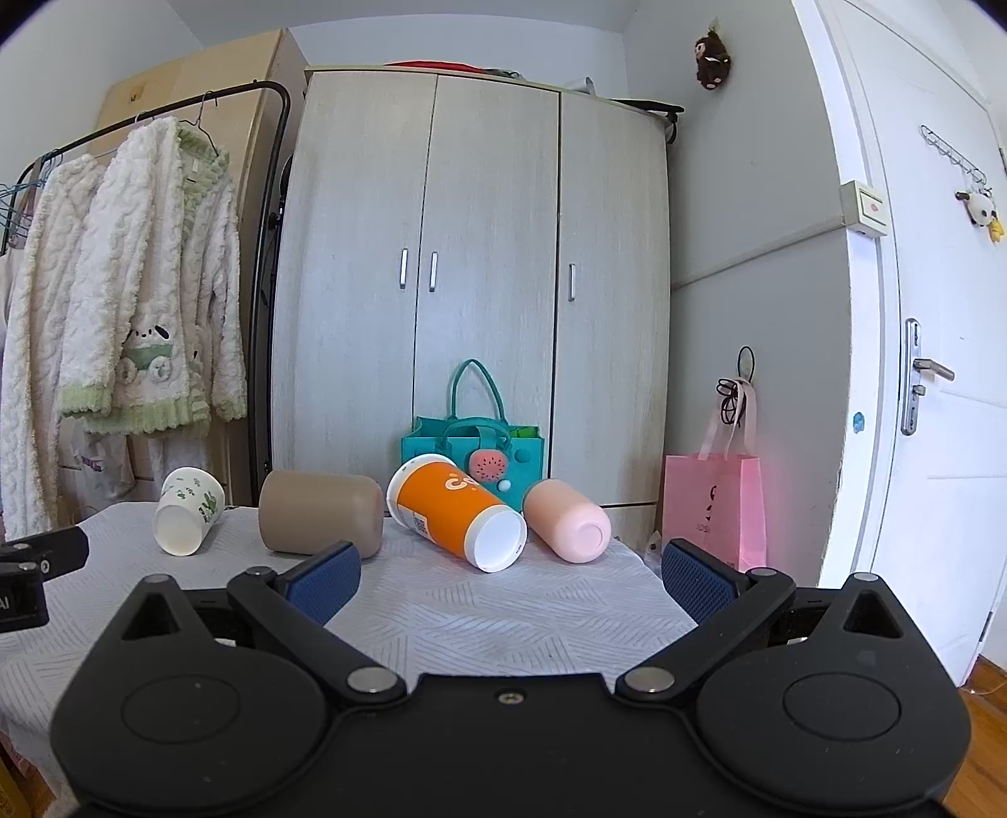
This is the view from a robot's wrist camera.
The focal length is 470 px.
> Wider than 0.1 meters? I mean the orange paper cup near 432,498.
No.
> Wider than 0.03 meters? I mean the pink cup near 574,526.
Yes.
